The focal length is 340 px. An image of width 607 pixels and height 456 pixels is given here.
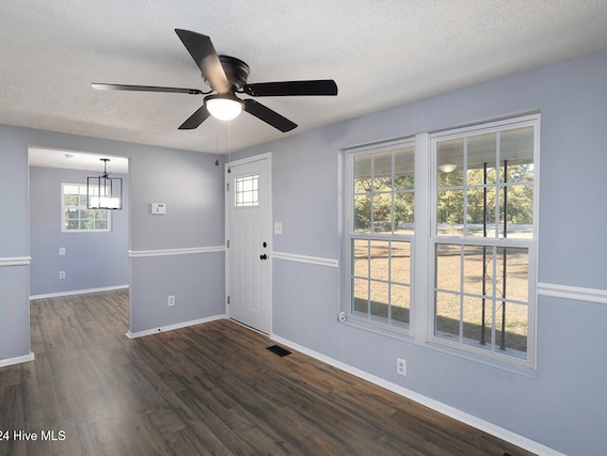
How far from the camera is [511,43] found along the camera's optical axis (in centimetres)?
172

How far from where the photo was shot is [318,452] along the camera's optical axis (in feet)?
6.80

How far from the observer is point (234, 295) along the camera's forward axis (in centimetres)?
470

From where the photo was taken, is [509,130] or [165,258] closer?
[509,130]

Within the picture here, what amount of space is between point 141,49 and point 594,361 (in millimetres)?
3009

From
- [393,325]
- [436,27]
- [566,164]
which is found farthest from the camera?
[393,325]

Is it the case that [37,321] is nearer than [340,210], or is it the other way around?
[340,210]

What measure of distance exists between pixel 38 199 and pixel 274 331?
16.4 ft

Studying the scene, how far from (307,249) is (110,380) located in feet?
7.00

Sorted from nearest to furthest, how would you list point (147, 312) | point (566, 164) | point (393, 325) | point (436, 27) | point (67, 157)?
1. point (436, 27)
2. point (566, 164)
3. point (393, 325)
4. point (147, 312)
5. point (67, 157)

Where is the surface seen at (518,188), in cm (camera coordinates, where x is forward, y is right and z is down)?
(217, 142, -26)

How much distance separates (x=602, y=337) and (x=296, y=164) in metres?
2.82

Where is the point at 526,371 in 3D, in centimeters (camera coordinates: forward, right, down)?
(206, 140, 90)

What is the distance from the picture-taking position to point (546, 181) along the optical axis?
1.97 metres

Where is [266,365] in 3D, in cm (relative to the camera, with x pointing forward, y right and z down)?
(327, -36, 134)

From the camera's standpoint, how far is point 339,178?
3180 millimetres

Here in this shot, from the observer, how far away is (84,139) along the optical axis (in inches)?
147

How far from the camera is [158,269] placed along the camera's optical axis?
4277mm

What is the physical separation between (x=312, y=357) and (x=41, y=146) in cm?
352

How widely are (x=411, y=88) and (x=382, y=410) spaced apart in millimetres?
2341

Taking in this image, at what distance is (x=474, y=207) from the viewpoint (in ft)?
7.82

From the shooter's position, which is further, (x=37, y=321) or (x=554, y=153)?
(x=37, y=321)

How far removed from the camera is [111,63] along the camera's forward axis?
79.4 inches
